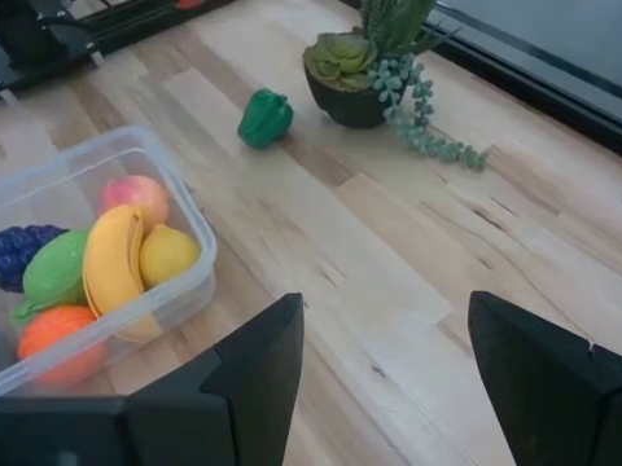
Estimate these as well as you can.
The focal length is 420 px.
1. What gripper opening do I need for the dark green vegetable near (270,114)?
4.3 cm
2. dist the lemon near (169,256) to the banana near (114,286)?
3.9 cm
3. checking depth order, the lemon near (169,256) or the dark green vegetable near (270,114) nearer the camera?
the lemon
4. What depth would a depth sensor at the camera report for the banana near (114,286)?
27.5 cm
